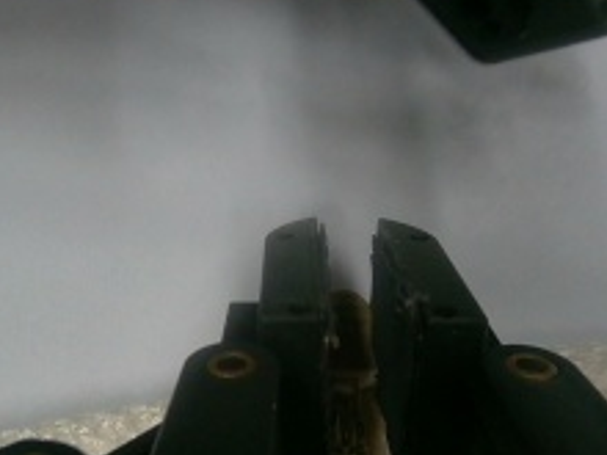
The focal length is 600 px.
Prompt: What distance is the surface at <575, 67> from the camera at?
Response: Its depth is about 13.4 centimeters.

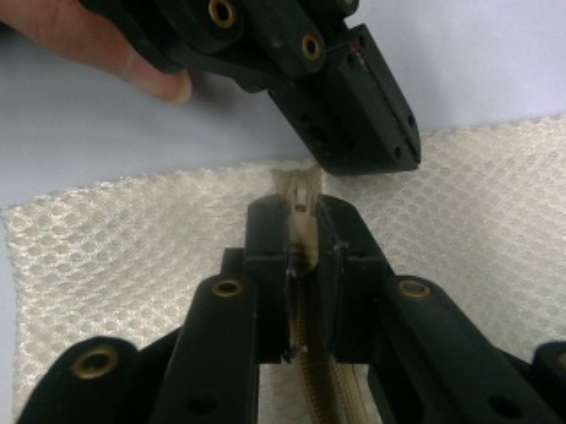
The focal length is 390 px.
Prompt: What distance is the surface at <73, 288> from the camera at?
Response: Its depth is about 10.9 centimeters.

